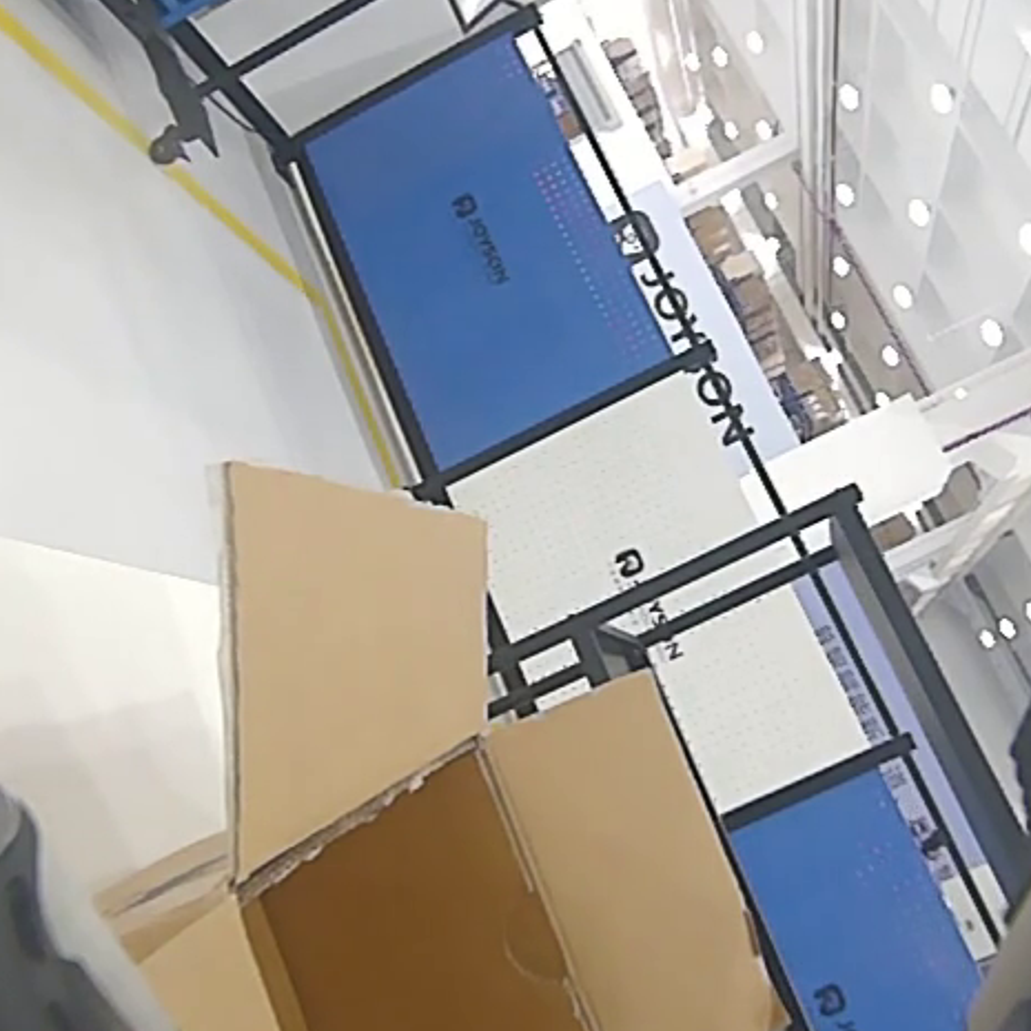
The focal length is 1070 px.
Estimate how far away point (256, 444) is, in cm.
262.4
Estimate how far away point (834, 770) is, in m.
3.10
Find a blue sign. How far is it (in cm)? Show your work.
Position in the image: (473, 238)
Endpoints: (363, 303), (591, 195)
Span in the image = √((591 - 363)² + (303 - 195)²) = 252 px
Physical span ≈ 87.2 cm
Distance from the camera = focal length · physical span / span in the image = 1070 · 87.2 / 252 = 370.3 cm
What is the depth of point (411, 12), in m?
3.60
